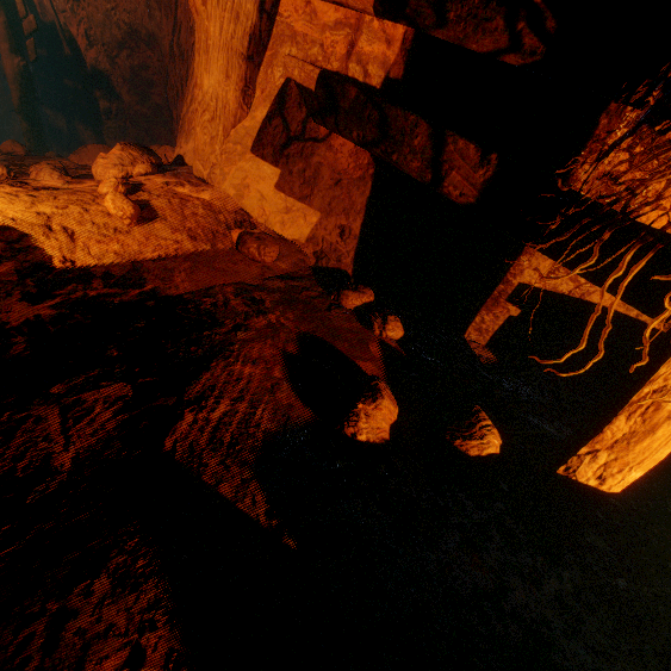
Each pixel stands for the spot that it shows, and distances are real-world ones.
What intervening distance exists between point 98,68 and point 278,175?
5.18 meters

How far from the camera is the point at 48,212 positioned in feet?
6.11

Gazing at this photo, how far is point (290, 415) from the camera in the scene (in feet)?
5.05

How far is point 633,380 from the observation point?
3.79 ft

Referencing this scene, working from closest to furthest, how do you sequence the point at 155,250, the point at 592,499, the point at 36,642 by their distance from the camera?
the point at 36,642 → the point at 592,499 → the point at 155,250

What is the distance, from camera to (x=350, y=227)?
234 cm

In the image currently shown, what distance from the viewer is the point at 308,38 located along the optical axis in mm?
2025

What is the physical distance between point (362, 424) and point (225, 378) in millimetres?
599

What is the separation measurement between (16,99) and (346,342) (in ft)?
22.0

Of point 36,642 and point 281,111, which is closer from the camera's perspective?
point 36,642

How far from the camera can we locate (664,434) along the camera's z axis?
114 cm

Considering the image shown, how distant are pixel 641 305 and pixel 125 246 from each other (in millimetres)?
2246

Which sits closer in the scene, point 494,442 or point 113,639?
point 113,639

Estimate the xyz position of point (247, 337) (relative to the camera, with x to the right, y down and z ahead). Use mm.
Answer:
(-414, 8, 1812)

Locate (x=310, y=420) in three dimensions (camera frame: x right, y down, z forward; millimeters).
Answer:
(-98, 334, 1541)

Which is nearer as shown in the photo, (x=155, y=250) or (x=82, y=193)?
(x=155, y=250)

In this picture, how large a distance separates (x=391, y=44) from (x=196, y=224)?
4.55 feet

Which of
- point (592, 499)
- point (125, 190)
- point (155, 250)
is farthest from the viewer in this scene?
point (125, 190)

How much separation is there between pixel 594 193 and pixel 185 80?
383cm

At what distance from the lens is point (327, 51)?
200 cm

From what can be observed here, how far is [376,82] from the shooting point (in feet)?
6.42

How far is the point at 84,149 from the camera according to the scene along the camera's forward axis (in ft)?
12.5

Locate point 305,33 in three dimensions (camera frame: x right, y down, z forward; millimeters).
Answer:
(-163, -1653, 2024)
